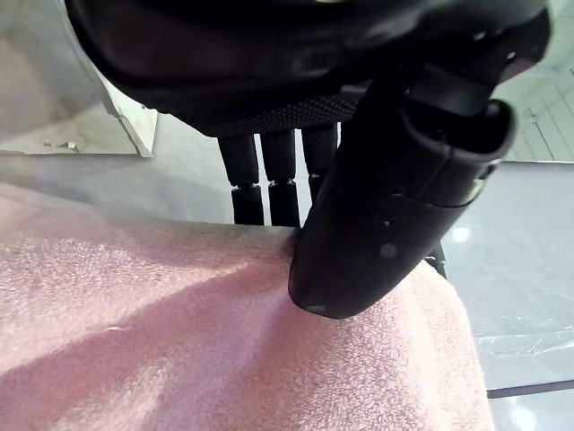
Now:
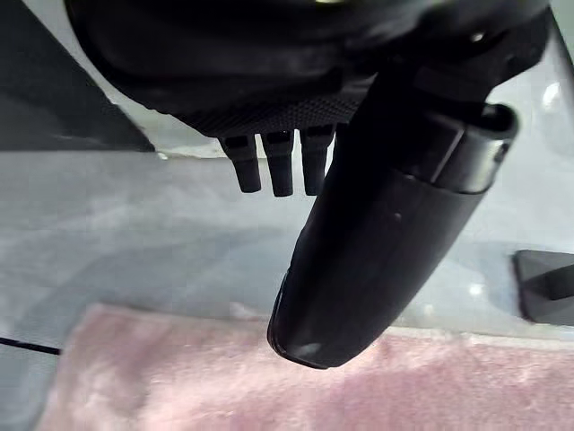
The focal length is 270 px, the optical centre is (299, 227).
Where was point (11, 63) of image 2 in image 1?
out of view
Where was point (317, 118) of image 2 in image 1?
on the gripper
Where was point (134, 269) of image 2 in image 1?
out of view
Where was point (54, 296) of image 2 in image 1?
out of view
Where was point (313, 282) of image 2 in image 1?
on the gripper
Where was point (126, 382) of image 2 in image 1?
out of view
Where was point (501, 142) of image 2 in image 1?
on the gripper
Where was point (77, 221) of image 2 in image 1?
out of view
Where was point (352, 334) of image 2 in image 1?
on the gripper
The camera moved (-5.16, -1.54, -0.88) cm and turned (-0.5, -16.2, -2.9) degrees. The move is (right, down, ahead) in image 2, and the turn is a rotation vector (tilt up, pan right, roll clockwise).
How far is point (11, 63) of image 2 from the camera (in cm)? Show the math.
Match in image 1: out of view, so can't triangulate
Estimated depth ≈ 20.7 cm
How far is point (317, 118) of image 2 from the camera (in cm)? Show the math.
Match in image 1: it moves with the camera, so can't triangulate
Estimated depth ≈ 7.1 cm
